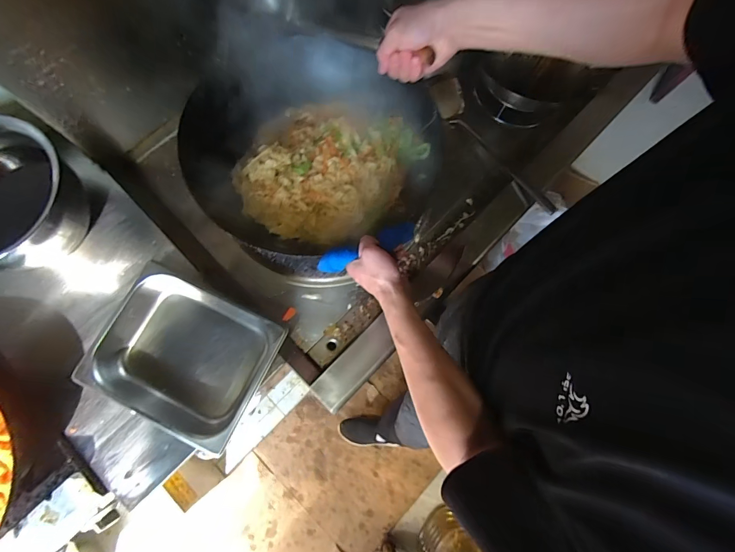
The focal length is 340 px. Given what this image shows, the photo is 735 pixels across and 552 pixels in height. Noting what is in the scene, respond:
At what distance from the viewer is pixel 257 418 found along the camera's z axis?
1.509 m

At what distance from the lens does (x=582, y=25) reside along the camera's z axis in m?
0.377

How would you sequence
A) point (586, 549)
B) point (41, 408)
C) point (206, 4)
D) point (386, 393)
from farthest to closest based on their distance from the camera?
point (386, 393) > point (41, 408) > point (206, 4) > point (586, 549)

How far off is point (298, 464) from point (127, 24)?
61.53 inches

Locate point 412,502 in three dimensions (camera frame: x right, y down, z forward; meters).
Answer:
(0.206, 1.032, 1.565)

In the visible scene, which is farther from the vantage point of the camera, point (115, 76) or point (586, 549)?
point (115, 76)

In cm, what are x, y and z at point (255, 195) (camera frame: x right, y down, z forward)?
(-22.1, -15.8, 67.4)

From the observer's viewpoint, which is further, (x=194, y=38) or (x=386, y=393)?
(x=386, y=393)

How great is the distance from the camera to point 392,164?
2.342 feet

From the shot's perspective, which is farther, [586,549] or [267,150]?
[267,150]

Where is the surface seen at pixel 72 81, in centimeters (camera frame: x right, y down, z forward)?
(-56.5, -37.3, 65.7)

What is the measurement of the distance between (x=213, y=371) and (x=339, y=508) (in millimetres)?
1134

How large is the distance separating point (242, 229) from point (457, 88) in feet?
2.438

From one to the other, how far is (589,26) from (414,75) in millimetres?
207

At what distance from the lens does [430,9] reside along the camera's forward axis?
406 millimetres

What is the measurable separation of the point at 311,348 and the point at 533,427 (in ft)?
1.958

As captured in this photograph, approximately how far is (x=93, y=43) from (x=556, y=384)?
87.5 centimetres

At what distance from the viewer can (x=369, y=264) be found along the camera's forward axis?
50.5 cm

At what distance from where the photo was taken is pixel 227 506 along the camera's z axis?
1.424 m

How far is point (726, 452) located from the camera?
0.147m

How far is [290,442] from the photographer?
1509mm

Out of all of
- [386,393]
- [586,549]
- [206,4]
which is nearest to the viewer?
[586,549]

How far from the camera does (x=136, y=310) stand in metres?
0.708
